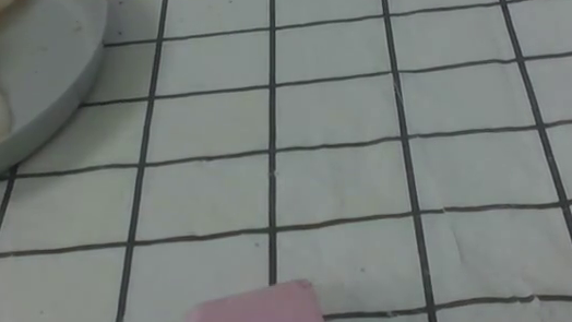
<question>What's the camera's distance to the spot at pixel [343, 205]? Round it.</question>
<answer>approximately 13 inches</answer>
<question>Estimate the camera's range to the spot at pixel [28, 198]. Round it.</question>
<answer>approximately 14 inches</answer>
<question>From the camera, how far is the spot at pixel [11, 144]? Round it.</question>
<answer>approximately 14 inches</answer>
